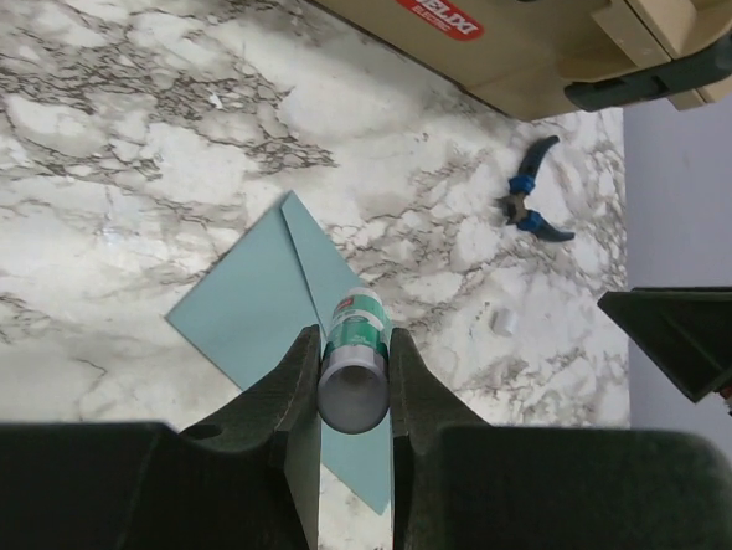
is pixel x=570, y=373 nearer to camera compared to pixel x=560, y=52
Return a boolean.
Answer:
False
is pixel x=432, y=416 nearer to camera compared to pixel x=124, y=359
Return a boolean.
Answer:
True
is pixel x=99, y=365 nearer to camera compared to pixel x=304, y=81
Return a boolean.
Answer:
True
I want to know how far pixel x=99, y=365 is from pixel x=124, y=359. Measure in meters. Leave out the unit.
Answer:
0.011
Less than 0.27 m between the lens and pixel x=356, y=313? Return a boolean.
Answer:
True
